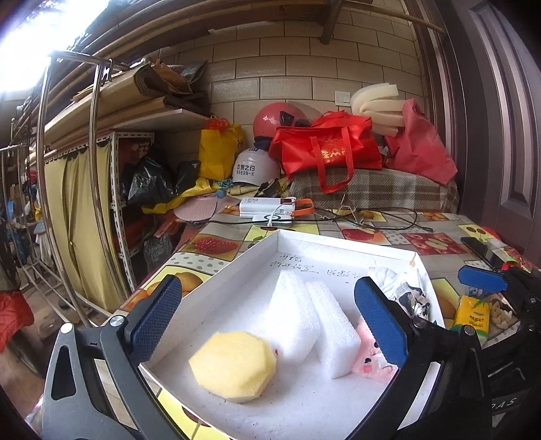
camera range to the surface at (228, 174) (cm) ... 86.4
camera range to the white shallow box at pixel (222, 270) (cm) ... 23.7
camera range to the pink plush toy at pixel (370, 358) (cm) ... 13.1
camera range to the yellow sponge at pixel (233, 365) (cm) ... 12.6
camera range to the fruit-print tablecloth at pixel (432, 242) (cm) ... 37.5
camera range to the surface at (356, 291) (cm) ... 10.4
